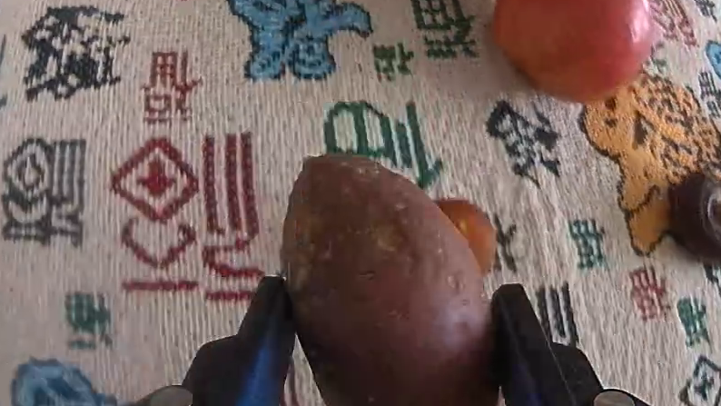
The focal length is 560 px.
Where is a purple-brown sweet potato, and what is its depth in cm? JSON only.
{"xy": [388, 323], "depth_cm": 9.4}
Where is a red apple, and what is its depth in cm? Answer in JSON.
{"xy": [574, 19], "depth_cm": 20.2}
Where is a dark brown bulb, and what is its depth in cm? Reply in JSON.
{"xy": [710, 219], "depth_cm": 21.3}
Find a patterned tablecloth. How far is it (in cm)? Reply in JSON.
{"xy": [179, 60], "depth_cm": 20.7}
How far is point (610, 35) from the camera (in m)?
0.200
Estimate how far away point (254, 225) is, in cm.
18.7
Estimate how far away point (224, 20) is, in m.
0.218
